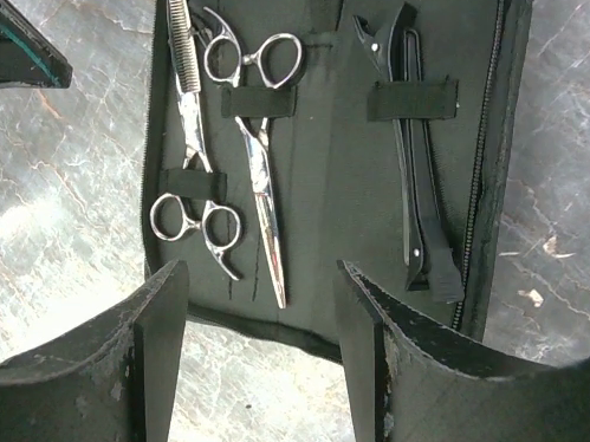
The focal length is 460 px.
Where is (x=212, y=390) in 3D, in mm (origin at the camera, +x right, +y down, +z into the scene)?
(-51, 104, 282)

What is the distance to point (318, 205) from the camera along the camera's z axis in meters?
0.250

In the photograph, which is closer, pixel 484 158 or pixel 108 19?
pixel 484 158

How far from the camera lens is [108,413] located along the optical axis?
2.92 inches

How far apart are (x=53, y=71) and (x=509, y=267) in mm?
244

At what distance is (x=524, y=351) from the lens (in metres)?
0.226

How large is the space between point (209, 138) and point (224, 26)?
0.062 metres

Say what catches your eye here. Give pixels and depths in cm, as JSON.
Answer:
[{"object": "toothed blade", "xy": [187, 127], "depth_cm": 26.1}]

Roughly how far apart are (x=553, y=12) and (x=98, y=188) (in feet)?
0.880

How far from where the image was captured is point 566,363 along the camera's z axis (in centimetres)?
22.1

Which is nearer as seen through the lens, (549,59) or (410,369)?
(410,369)

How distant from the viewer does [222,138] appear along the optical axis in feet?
0.865

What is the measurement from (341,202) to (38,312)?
234 millimetres

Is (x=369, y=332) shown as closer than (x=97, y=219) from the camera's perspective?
Yes

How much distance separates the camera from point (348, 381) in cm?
12.9

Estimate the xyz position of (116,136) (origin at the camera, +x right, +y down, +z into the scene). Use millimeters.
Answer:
(-114, -54, 287)

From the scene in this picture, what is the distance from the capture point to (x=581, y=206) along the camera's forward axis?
0.698ft

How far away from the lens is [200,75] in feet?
0.851
